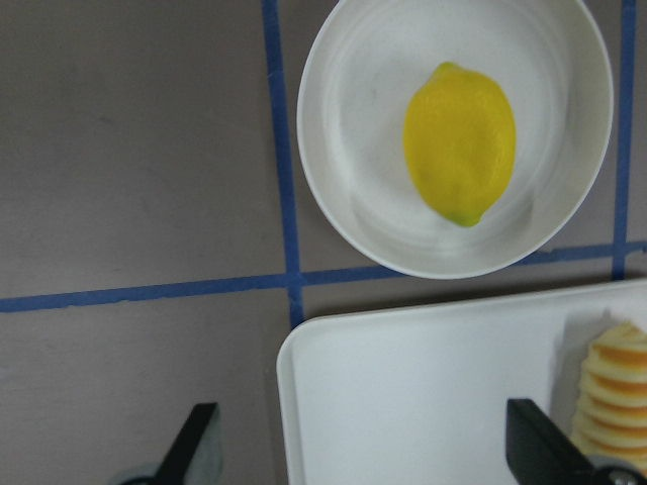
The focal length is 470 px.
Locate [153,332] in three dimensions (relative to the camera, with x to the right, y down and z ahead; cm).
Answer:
(-11.9, 6.2, 32.5)

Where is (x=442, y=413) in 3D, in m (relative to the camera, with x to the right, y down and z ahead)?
(0.088, 0.129, 0.354)

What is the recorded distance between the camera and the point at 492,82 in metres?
0.254

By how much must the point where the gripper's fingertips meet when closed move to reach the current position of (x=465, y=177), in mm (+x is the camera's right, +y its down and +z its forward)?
(65, -93, 98)

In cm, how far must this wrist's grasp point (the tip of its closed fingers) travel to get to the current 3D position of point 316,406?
19.5

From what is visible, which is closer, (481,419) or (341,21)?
(341,21)

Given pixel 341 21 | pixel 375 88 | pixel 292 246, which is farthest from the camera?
pixel 292 246

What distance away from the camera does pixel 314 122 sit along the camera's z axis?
28.8 centimetres

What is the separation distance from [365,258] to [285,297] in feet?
0.203

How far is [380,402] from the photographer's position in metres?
0.348

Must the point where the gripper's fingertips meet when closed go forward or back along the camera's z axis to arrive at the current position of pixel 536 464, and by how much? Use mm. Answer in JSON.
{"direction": "back", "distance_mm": 36}

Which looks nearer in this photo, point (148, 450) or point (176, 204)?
point (176, 204)

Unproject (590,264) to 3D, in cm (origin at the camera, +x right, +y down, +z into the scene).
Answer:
(19.3, 1.6, 34.1)

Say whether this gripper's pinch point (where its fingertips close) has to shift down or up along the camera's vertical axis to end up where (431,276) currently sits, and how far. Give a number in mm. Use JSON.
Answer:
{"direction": "up", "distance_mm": 36}

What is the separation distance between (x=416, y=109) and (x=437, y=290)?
0.134m

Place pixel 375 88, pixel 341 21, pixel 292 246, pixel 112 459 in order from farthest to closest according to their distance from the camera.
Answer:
pixel 112 459 → pixel 292 246 → pixel 375 88 → pixel 341 21

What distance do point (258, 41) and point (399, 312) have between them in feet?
0.662

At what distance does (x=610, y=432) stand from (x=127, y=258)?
1.140ft

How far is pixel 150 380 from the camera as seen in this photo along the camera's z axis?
0.332 m

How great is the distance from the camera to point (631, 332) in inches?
13.23

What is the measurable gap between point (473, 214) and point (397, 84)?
9.7cm

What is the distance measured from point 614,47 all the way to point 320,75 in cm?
19.6

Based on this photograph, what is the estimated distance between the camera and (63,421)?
0.333m

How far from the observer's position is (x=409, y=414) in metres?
0.352

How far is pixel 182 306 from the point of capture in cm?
32.2

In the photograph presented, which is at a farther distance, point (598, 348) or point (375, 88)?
point (598, 348)

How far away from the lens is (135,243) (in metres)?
0.311
